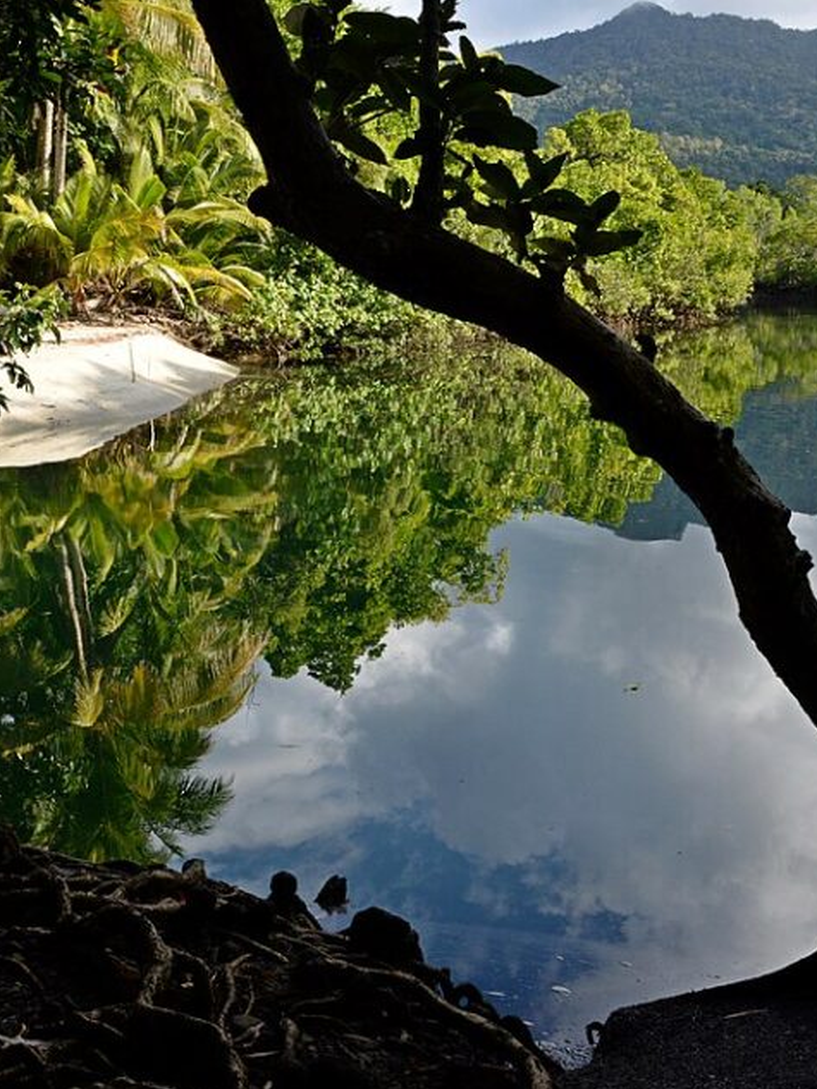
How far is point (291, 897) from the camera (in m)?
4.535
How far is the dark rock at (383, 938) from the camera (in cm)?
423.0
